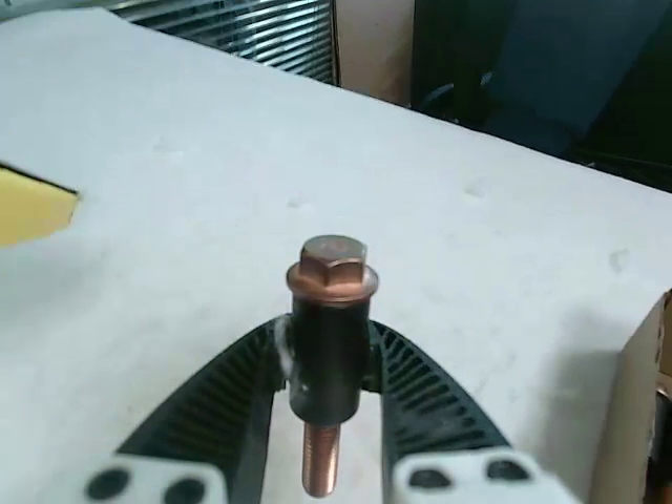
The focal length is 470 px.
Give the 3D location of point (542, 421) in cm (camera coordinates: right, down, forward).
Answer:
(9.4, 8.1, 22.8)

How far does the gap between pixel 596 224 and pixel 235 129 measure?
0.31 meters

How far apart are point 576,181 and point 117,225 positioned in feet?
1.20

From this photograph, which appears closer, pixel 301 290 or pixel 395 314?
pixel 301 290

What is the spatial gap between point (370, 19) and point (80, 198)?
109.4 cm

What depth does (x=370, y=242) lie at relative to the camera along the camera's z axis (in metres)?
0.32

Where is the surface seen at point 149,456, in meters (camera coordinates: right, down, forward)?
(-0.033, 0.035, 0.081)

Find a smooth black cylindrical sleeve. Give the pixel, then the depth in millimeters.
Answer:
(329,351), 115 millimeters

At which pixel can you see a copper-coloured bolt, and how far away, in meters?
(331, 268), 0.106 meters

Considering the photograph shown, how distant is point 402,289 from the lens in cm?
28.9

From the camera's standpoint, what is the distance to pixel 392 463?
0.265 ft

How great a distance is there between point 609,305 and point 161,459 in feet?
0.95

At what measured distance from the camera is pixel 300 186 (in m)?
0.37

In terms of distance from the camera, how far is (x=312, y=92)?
509mm

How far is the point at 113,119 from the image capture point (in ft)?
1.41

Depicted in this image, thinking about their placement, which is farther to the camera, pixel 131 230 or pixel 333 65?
pixel 333 65

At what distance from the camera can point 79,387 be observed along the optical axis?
22.0 centimetres

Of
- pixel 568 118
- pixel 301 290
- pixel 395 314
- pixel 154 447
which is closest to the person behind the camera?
pixel 154 447

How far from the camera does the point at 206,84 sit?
0.51 m
